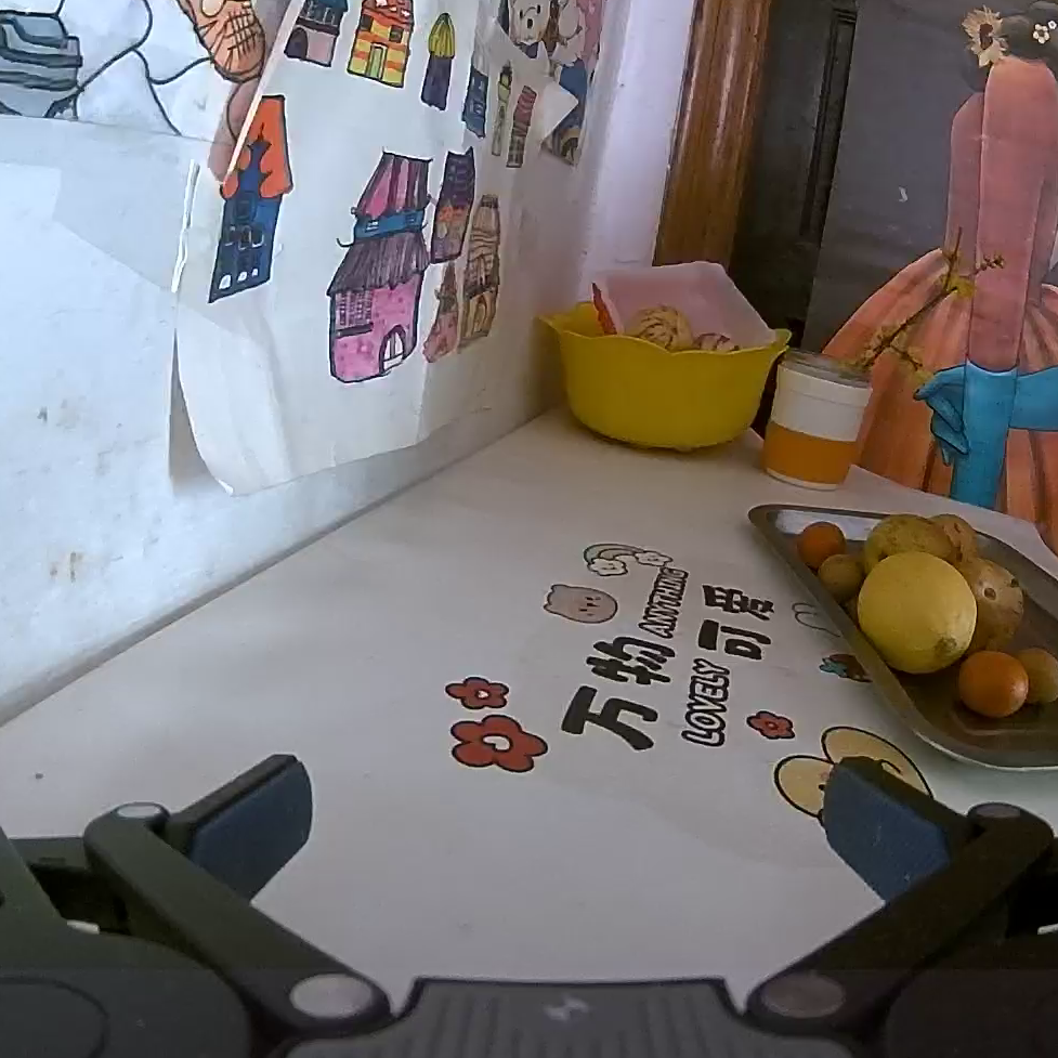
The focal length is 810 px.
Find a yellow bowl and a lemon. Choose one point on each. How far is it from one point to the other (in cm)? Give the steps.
Yellow bowl: at (629, 391), depth ≈ 62.2 cm
Lemon: at (913, 605), depth ≈ 33.3 cm
Difference in the image plane ≈ 18.6 cm
Depth difference = 62.2 − 33.3 = 28.9 cm
Straight-line distance = √(difference in the image plane² + depth difference²) = √(18.6² + 28.9²) = 34.4 cm
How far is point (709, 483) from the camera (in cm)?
60.8
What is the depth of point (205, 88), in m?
0.215
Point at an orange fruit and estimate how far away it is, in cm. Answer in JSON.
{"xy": [991, 679], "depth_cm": 31.3}
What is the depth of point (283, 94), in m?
0.254
